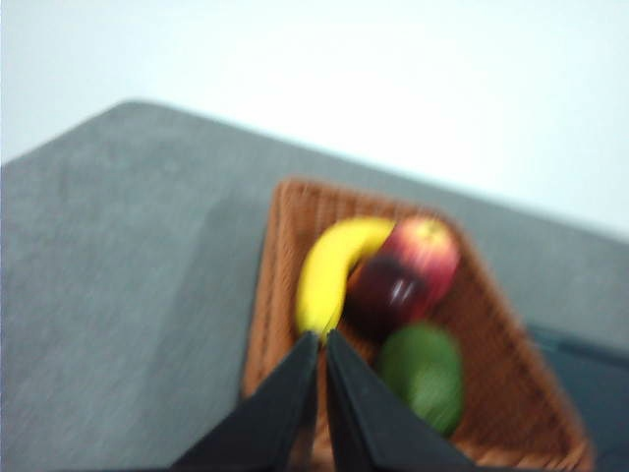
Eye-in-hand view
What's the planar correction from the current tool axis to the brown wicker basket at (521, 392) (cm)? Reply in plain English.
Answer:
The horizontal and vertical correction to target the brown wicker basket at (521, 392) is 13.0 centimetres right and 12.9 centimetres down.
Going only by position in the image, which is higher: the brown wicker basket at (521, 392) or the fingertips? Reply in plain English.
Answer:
The fingertips are higher in the image.
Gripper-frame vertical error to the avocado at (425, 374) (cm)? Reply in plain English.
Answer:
The gripper's vertical error to the avocado at (425, 374), expressed in its own frame, is 9.8 centimetres down.
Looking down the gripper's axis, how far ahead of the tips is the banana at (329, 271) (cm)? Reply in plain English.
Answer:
Along where the gripper points, the separation between its tips and the banana at (329, 271) is 21.3 centimetres.
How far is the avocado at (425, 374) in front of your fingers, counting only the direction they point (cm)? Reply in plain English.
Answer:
The fingertips would draw even with the avocado at (425, 374) after a forward move of 11.5 centimetres.
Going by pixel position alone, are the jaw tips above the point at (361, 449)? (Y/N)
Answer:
Y.
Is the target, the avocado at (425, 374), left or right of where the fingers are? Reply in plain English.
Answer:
Relative to my fingers, the avocado at (425, 374) is on my right.
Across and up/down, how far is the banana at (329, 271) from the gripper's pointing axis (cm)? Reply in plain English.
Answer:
To line the gripper up with the banana at (329, 271) in its own frame, it should move 0.5 centimetres right and 7.8 centimetres down.
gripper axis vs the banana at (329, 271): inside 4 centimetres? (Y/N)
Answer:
N
